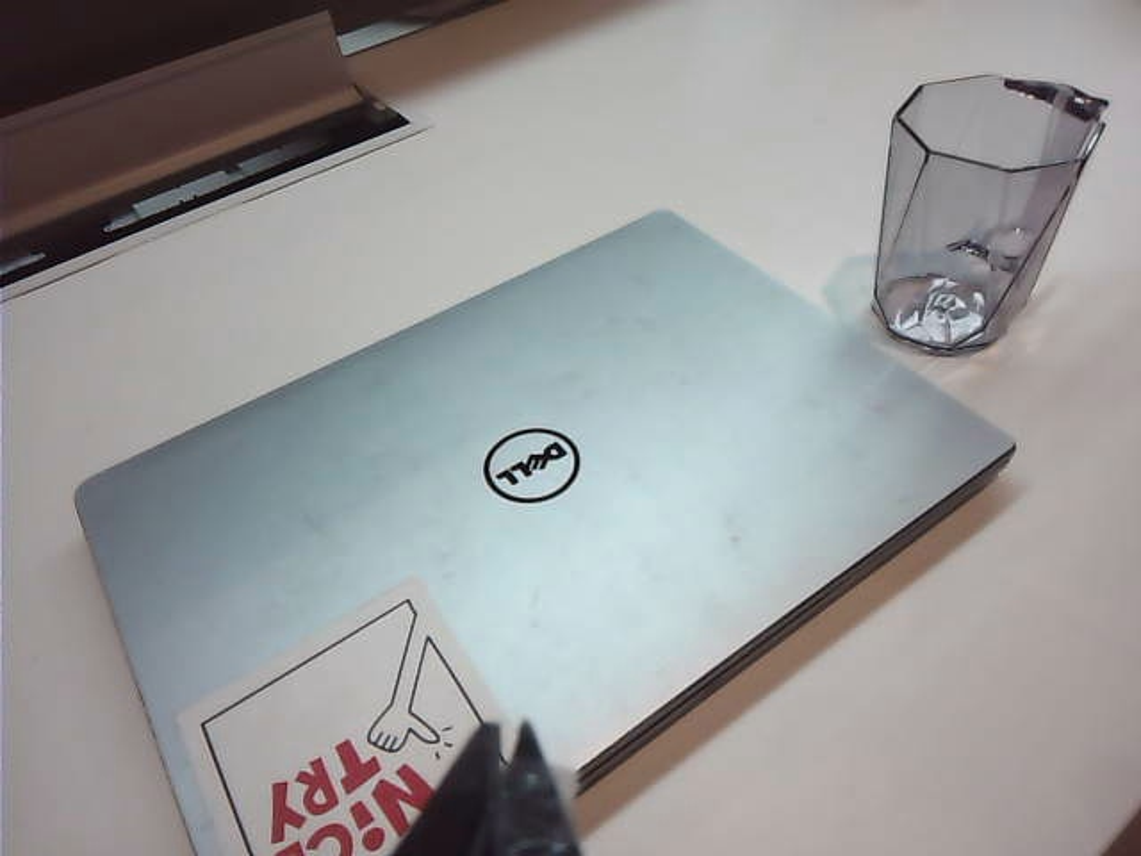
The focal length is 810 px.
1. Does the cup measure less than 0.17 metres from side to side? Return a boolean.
True
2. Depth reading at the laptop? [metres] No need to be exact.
0.33 metres
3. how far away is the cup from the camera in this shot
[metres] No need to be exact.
0.33 metres
